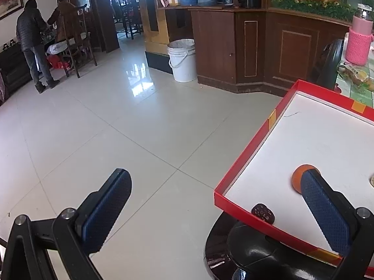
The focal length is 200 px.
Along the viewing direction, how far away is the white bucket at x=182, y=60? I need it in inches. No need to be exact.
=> 73 in
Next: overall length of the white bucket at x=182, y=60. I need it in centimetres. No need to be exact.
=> 44 cm
